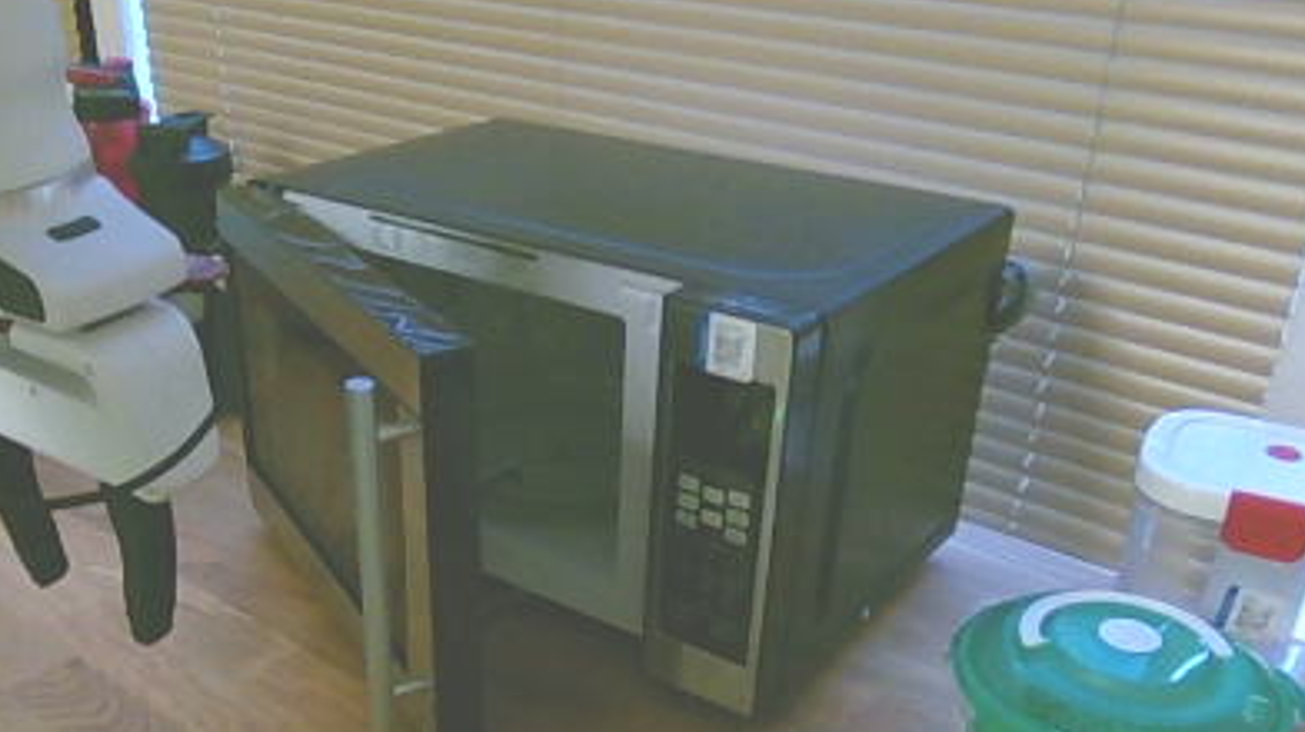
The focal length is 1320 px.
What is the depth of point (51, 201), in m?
0.527
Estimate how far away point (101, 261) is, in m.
0.513
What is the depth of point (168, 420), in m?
0.536
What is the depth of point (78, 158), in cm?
53.6
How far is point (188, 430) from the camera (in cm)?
54.5
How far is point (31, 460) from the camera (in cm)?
65.3
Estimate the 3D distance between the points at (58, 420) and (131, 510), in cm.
4.9
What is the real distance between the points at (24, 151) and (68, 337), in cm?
7.4
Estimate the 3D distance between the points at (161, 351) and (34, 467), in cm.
16.3
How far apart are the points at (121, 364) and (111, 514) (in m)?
0.097
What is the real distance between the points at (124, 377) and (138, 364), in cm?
0.8
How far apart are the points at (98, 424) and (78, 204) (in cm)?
8.9
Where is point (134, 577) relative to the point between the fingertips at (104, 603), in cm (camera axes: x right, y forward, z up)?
3.2, -5.9, 1.4
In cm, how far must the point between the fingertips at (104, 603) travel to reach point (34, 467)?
7.6
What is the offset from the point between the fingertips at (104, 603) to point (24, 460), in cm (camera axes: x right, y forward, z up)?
-3.5, -1.4, 7.1
